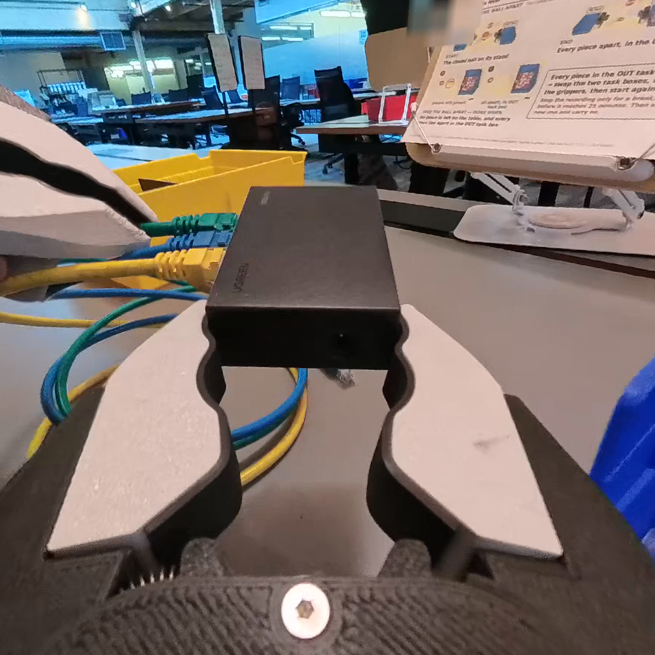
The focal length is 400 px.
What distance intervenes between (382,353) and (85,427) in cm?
7.5

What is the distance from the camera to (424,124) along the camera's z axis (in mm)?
495

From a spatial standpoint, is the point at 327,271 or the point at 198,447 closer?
the point at 198,447

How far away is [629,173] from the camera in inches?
13.69

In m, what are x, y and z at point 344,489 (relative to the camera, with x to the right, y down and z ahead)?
(0.007, 0.083, 0.206)

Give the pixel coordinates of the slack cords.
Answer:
[269, 423]

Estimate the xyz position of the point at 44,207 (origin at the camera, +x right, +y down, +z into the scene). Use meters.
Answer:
(-0.098, -0.041, 0.132)

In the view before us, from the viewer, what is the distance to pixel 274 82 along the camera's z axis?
3.840 meters

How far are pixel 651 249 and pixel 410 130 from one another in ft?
0.962

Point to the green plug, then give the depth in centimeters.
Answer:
(200, 223), 15.3 centimeters

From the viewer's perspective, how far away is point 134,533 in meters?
0.060

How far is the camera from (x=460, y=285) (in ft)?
1.316

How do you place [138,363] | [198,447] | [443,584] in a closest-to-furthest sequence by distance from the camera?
[443,584] < [198,447] < [138,363]

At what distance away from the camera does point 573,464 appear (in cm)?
7.6

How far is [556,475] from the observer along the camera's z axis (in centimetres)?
7.4

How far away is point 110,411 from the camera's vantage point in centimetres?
8.1

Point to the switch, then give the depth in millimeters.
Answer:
(310,257), 123 millimeters

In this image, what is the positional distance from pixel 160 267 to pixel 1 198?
5.3 centimetres

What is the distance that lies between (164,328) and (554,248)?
0.477m

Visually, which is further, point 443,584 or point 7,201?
point 7,201
